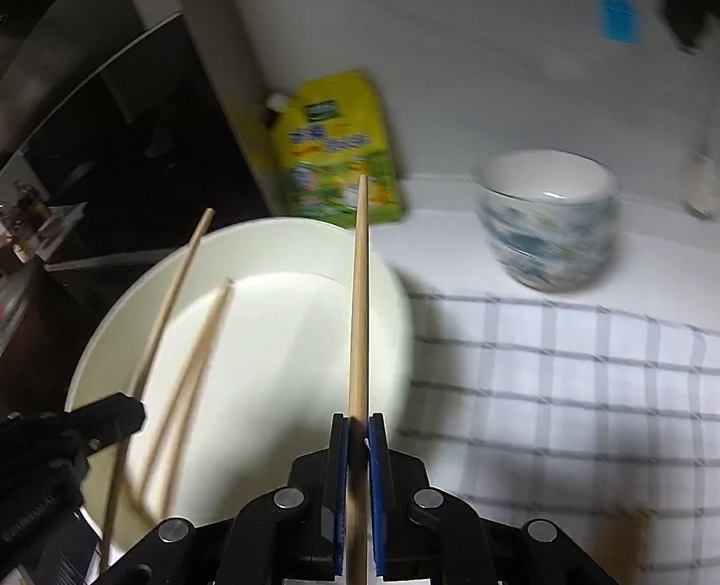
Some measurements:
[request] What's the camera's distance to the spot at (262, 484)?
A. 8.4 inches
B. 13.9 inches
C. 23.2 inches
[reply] A. 8.4 inches
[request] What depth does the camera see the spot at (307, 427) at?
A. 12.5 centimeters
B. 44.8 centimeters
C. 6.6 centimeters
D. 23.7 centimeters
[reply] D. 23.7 centimeters
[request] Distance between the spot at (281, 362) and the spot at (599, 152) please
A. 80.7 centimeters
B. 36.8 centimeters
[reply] B. 36.8 centimeters
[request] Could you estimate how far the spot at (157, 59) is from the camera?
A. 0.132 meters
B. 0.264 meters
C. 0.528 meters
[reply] B. 0.264 meters
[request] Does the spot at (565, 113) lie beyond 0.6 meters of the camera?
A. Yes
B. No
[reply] B. No
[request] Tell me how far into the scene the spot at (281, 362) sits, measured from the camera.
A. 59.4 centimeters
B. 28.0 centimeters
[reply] B. 28.0 centimeters
